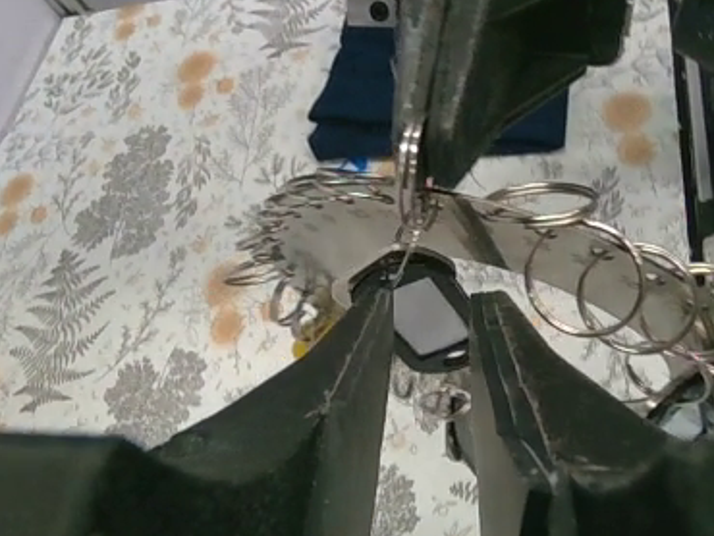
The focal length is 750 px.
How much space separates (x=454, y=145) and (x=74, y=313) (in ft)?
2.02

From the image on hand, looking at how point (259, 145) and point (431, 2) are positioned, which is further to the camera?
point (259, 145)

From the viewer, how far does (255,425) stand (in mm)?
84

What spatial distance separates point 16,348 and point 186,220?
18.0cm

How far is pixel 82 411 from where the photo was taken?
24.82 inches

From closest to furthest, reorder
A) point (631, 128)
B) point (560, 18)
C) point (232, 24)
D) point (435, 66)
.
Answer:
point (435, 66) → point (560, 18) → point (631, 128) → point (232, 24)

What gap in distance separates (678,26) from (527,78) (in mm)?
333

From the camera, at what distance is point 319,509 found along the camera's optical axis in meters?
0.08

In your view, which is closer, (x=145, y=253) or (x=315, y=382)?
(x=315, y=382)

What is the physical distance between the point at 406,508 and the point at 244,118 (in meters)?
0.41

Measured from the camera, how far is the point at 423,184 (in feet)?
0.46

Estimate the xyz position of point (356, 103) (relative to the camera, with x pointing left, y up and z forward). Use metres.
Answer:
(0.000, 0.144, 0.650)

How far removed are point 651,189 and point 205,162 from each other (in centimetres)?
40.5

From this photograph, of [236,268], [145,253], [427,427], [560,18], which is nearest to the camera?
[560,18]

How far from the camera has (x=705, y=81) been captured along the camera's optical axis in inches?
21.27

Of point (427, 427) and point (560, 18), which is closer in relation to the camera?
point (560, 18)

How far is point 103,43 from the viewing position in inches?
34.71

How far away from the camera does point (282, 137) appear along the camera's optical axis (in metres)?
0.70

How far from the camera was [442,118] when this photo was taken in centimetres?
13.2

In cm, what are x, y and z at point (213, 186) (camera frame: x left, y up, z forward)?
(12.9, 7.6, 70.0)

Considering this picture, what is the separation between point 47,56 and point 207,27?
21.9cm

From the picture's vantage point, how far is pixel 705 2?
42.7cm

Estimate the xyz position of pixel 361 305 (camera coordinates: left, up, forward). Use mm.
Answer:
(-1, -6, 132)
